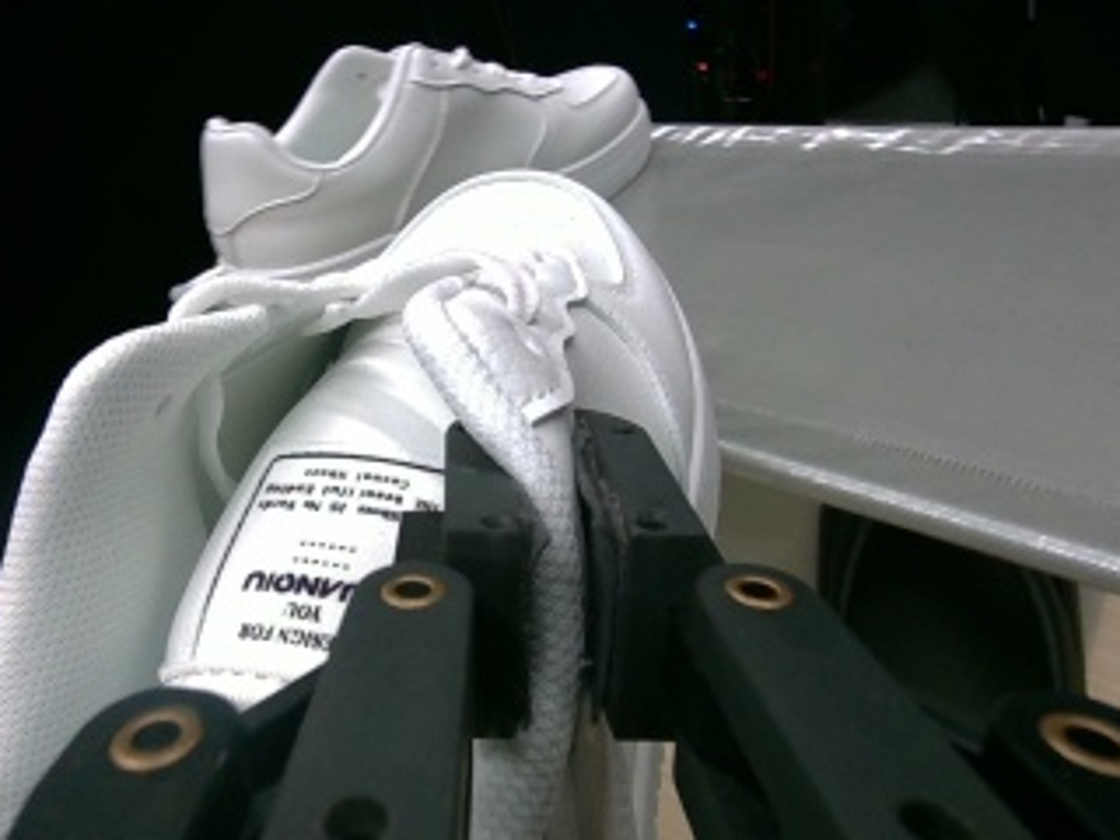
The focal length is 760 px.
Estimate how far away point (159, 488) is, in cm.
10.2
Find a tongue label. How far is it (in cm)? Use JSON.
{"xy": [330, 498], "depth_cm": 10.0}
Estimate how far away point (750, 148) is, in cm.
41.8
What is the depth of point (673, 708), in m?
0.076
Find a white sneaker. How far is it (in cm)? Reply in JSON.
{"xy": [418, 117], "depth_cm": 33.5}
